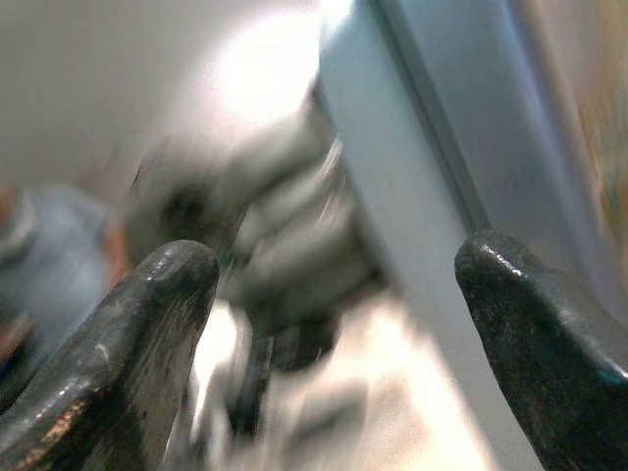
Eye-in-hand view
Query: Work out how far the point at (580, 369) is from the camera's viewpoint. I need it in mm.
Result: The point at (580, 369) sits about 59 mm away.
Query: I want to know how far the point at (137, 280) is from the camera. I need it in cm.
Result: About 7.4 cm from the camera.
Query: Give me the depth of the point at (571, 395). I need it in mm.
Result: The point at (571, 395) sits about 61 mm away.
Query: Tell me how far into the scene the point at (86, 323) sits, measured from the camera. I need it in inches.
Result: The point at (86, 323) sits about 2.6 in away.
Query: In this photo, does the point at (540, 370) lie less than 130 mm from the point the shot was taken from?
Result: yes
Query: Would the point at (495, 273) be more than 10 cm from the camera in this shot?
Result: no
